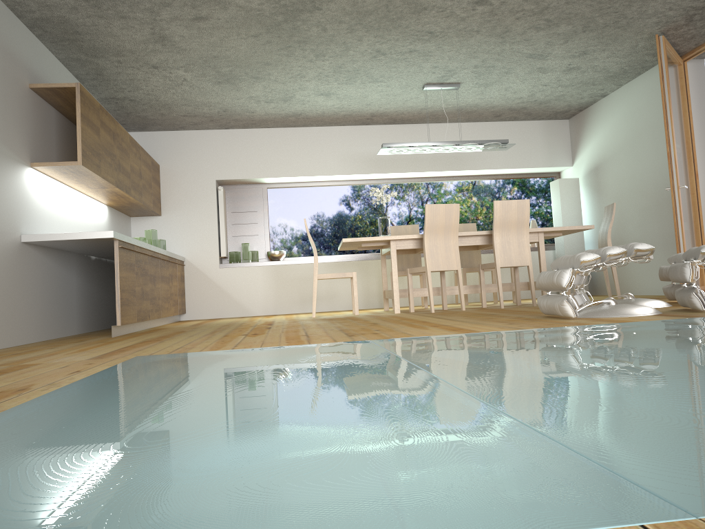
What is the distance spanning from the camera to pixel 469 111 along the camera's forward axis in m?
7.85

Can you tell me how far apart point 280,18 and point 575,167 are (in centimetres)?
512

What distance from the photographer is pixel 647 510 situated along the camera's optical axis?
0.64 metres

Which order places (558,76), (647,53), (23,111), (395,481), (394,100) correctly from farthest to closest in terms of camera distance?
(394,100)
(558,76)
(647,53)
(23,111)
(395,481)

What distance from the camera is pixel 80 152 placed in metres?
4.76

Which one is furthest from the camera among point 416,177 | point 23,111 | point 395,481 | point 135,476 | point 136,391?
point 416,177

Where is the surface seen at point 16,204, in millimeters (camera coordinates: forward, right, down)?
(4428, -2435, -299)

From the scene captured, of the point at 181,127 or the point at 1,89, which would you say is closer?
the point at 1,89

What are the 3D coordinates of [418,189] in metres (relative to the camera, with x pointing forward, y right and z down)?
(8.65, 0.94, -0.80)

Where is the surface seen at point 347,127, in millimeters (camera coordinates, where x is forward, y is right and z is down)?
(8168, -69, -1584)

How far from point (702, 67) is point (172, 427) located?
6933 mm

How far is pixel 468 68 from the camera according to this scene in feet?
20.6

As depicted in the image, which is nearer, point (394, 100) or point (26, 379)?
point (26, 379)

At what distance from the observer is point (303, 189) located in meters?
8.47

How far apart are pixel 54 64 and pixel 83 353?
3237 mm

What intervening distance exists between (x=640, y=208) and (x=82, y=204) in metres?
5.97

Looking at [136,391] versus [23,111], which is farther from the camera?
[23,111]

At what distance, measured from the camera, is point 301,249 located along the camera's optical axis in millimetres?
8401

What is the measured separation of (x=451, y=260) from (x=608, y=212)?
2.10 metres

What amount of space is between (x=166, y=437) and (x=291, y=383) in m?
0.61

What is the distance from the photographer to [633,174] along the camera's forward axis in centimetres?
704

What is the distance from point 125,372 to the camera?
2.20m

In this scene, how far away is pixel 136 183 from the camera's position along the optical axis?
6.54 metres
